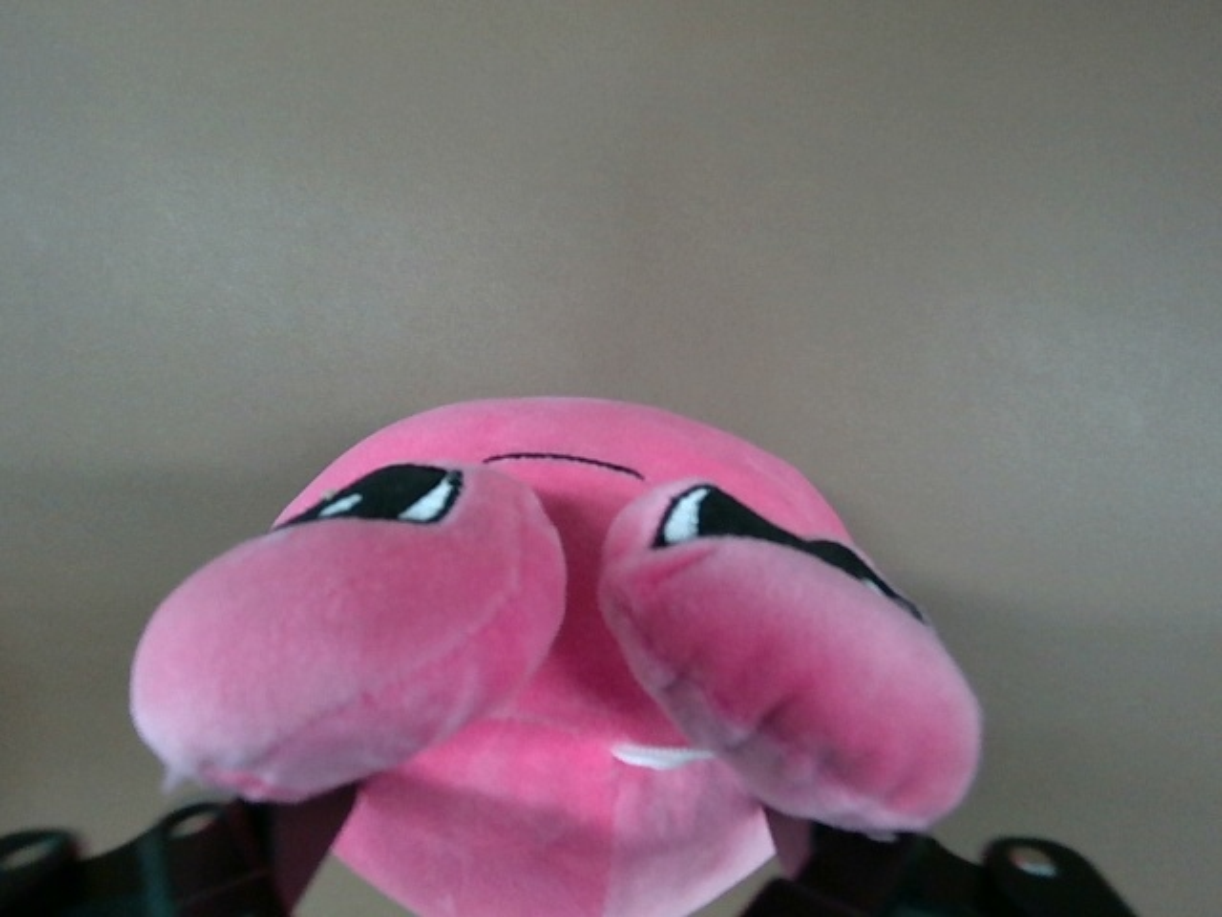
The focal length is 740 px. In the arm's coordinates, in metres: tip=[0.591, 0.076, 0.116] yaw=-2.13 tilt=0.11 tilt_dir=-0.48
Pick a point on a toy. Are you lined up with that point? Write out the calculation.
Toy: at (579, 629)
Going straight down, the gripper lands at: (567, 730)
Error right in the picture ≈ 0.005 m
Error up in the picture ≈ 0.028 m
Picture right, in the arm's axes = (cos(yaw), sin(yaw)) = (cos(-2.13), sin(-2.13)) = (-0.531, -0.848)
Picture up, in the arm's axes = (-sin(yaw), cos(yaw)) = (0.848, -0.531)
Move = error right × picture right + error up × picture up = 0.005 × (-0.531, -0.848) + 0.028 × (0.848, -0.531) = (0.021, -0.019) m
Target = tip + move = (0.591, 0.076) + (0.021, -0.019) = (0.612, 0.057) m
Distance to move = √(0.021² + (-0.019)²) = 0.028 m
Lined up (within 0.02 m)? 0.028 ≥ 0.02, so no
